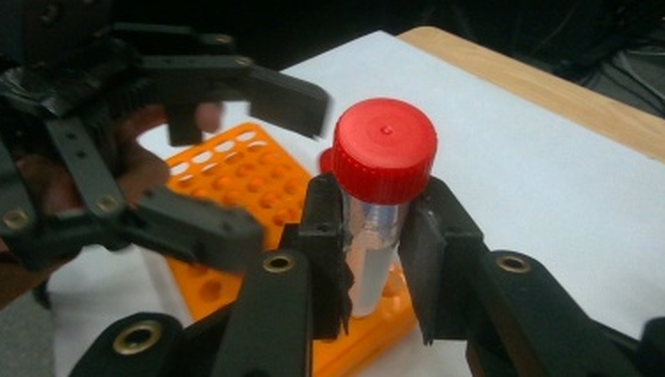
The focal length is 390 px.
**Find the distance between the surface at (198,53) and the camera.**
Roughly 20.3 centimetres from the viewpoint.

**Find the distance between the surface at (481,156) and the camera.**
Roughly 37.3 centimetres from the viewpoint.

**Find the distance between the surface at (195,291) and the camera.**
Roughly 24.7 centimetres from the viewpoint.

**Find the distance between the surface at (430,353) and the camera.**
Roughly 25.1 centimetres from the viewpoint.

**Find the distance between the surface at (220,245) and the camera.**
Roughly 11.6 centimetres from the viewpoint.

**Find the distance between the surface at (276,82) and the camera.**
Roughly 18.1 centimetres from the viewpoint.

